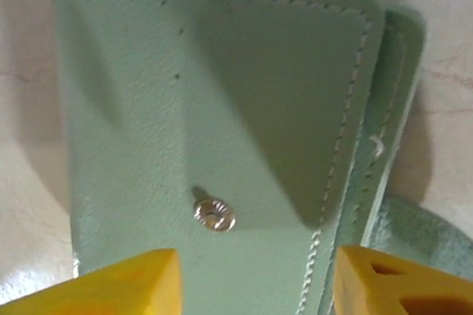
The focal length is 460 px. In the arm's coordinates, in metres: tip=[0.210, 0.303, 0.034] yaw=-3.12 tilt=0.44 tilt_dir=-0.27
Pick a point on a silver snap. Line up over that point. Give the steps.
Silver snap: pixel (213, 212)
Going straight down, the gripper lands at: (274, 245)
Error right in the image ≈ -0.014 m
Error up in the image ≈ 0.006 m
Image right, in the arm's axes = (cos(yaw), sin(yaw)) = (cos(-3.12), sin(-3.12)) = (-1.000, -0.022)
Image up, in the arm's axes = (-sin(yaw), cos(yaw)) = (0.022, -1.000)
Move = error right × image right + error up × image up = -0.014 × (-1.000, -0.022) + 0.006 × (0.022, -1.000) = (0.014, -0.006) m
Goal = tip + move = (0.210, 0.303) + (0.014, -0.006) = (0.224, 0.297) m
Distance to move = √(0.014² + (-0.006)²) = 0.015 m
Already lined up (within 0.02 m)? 0.015 < 0.02, so yes
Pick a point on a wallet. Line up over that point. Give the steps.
Wallet: pixel (237, 100)
Going straight down, the gripper lands at: (274, 245)
Error right in the image ≈ -0.006 m
Error up in the image ≈ 0.034 m
Image right, in the arm's axes = (cos(yaw), sin(yaw)) = (cos(-3.12), sin(-3.12)) = (-1.000, -0.022)
Image up, in the arm's axes = (-sin(yaw), cos(yaw)) = (0.022, -1.000)
Move = error right × image right + error up × image up = -0.006 × (-1.000, -0.022) + 0.034 × (0.022, -1.000) = (0.007, -0.034) m
Goal = tip + move = (0.210, 0.303) + (0.007, -0.034) = (0.217, 0.269) m
Distance to move = √(0.007² + (-0.034)²) = 0.035 m
Already lined up (within 0.02 m)? 0.035 ≥ 0.02, so no
